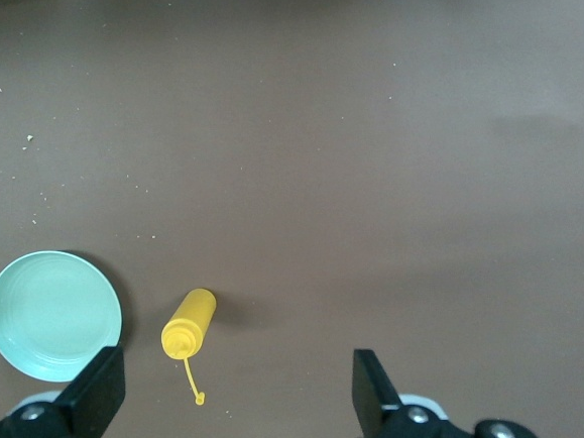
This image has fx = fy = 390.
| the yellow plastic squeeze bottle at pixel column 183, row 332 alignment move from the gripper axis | left by 8 cm / down by 10 cm |
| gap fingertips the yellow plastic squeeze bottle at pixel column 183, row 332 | 30 cm |
